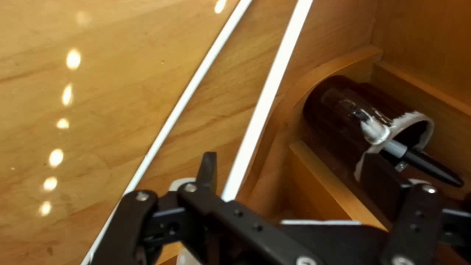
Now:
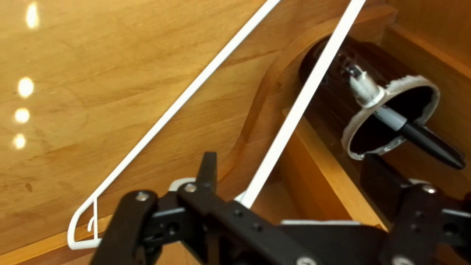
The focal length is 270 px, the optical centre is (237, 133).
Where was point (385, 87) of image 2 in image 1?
[388, 125]
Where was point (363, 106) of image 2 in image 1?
[373, 143]
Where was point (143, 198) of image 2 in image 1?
on the gripper
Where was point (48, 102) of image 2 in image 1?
[75, 168]
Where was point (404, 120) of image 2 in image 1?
[405, 148]
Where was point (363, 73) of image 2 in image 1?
[371, 117]
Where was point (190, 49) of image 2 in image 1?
[206, 103]
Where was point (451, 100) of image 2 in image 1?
[442, 126]
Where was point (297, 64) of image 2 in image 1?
[301, 105]
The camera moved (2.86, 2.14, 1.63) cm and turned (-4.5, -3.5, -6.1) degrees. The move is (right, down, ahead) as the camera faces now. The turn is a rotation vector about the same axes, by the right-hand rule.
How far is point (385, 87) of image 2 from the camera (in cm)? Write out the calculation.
Same point in image 1: (388, 125)
Lens distortion: small
Without the rotation = (388, 125) rotated by (4.5, 3.5, 6.1) degrees = (412, 121)
Disparity in y = 121 - 87 = 34 px
Pixels from centre = 121 - 133 = -12 px
Depth = (focal length × move down - pixels from centre × move ahead) / disparity = (270 × 2.14 - (-12) × 1.63) / 34 = (577.8 - (-19.56)) / 34 = 597.36 / 34 = 17.6 cm
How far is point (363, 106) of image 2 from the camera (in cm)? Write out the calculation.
Same point in image 1: (373, 143)
Lens distortion: small
Without the rotation = (373, 143) rotated by (4.5, 3.5, 6.1) degrees = (393, 138)
Disparity in y = 138 - 106 = 32 px
Pixels from centre = 138 - 133 = 5 px
Depth = (focal length × move down - pixels from centre × move ahead) / disparity = (270 × 2.14 - 5 × 1.63) / 32 = (577.8 - 8.15) / 32 = 569.65 / 32 = 17.8 cm
